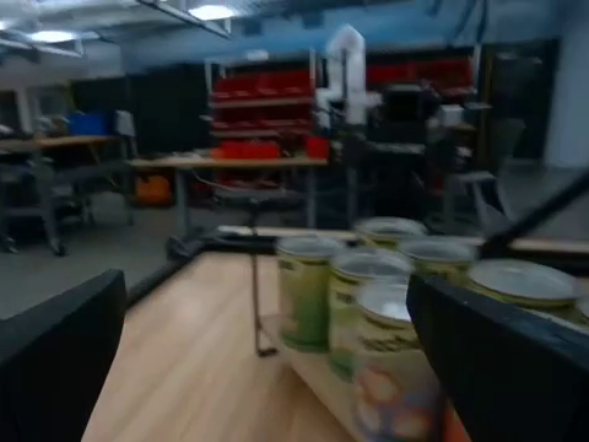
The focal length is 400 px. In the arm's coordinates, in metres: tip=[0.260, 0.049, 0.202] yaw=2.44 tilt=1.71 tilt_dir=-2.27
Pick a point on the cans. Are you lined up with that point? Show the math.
Cans: at (366, 306)
Going straight down, the gripper lands: below the image
Gap right in the image ≈ 0.069 m
Gap up in the image ≈ 0.140 m
Image right, in the arm's axes = (cos(yaw), sin(yaw)) = (cos(2.44), sin(2.44)) = (-0.764, 0.645)
Image up, in the arm's axes = (-sin(yaw), cos(yaw)) = (-0.645, -0.764)
Move = gap right × image right + gap up × image up = 0.069 × (-0.764, 0.645) + 0.140 × (-0.645, -0.764) = (-0.143, -0.062) m
New position = tip + move = (0.260, 0.049) + (-0.143, -0.062) = (0.117, -0.013) m
Distance to move = √((-0.143)² + (-0.062)²) = 0.156 m
Lined up (within 0.02 m)? 0.156 ≥ 0.02, so no
